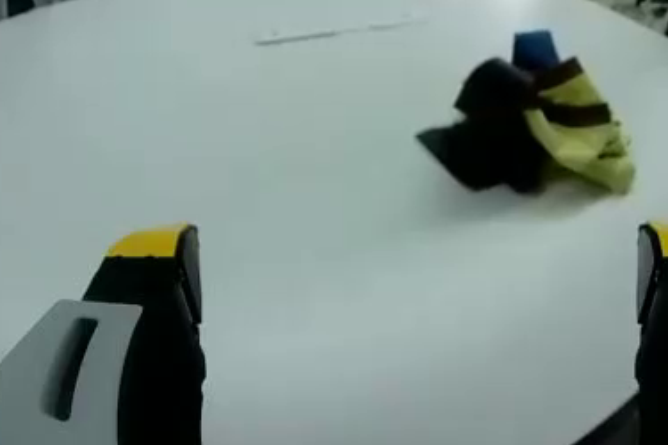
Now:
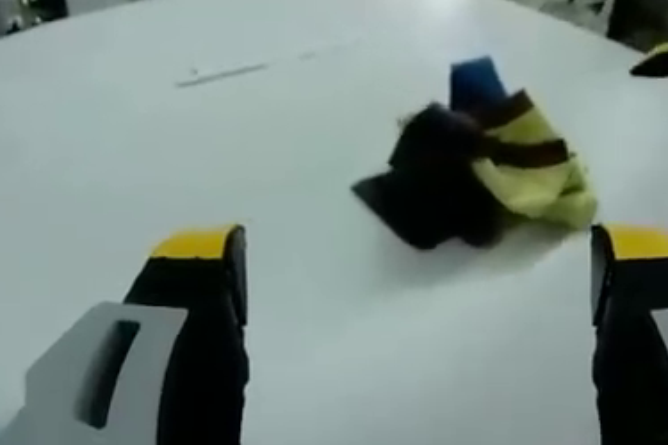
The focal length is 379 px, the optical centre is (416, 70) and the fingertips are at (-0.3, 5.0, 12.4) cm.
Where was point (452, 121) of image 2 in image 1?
[512, 75]
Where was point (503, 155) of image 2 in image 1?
[553, 113]
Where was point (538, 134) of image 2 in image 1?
[586, 98]
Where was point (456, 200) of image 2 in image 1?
[508, 149]
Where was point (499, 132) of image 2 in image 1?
[552, 93]
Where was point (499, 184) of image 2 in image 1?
[548, 136]
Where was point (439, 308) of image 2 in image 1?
[484, 242]
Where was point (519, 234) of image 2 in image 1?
[561, 186]
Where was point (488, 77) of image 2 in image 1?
[546, 46]
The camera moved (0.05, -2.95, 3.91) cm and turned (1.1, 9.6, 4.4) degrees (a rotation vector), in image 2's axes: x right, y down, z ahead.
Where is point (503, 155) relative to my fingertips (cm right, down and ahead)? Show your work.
Match in image 1: (553, 113)
Lens distortion: small
Without the rotation = (553, 113) rotated by (-1.1, -9.6, -4.4) degrees = (488, 110)
Parallax in y = 110 − 155 = -45 px
Pixels from centre = 110 − 70 = 40 px
Depth = (focal length × move down − pixels from centre × move ahead) / parallax = (379 × (-2.95) − 40 × 3.91) / (-45) = (-1118.05 − 156.4) / (-45) = -1274.45 / (-45) = 28.3 cm
Right of the camera ≈ 6.8 cm
Down from the camera ≈ 6.6 cm
From the fingertips = (right, down, depth) − fingertips = (6.8, 6.6, 28.3) − (-0.3, 5.0, 12.4) = (7.1, 1.6, 15.9) cm
Would closing now pinch that exact spot? no
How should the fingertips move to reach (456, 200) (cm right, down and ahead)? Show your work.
Match in image 1: (508, 149)
Lens distortion: small
Without the rotation = (508, 149) rotated by (-1.1, -9.6, -4.4) degrees = (449, 150)
Parallax in y = 150 − 200 = -50 px
Pixels from centre = 150 − 70 = 80 px
Depth = (focal length × move down − pixels from centre × move ahead) / parallax = (379 × (-2.95) − 80 × 3.91) / (-50) = (-1118.05 − 312.8) / (-50) = -1430.85 / (-50) = 28.6 cm
Right of the camera ≈ 3.2 cm
Down from the camera ≈ 10.3 cm
From the fingertips = (right, down, depth) − fingertips = (3.2, 10.3, 28.6) − (-0.3, 5.0, 12.4) = (3.5, 5.3, 16.2) cm
Would closing now pinch that exact spot? no
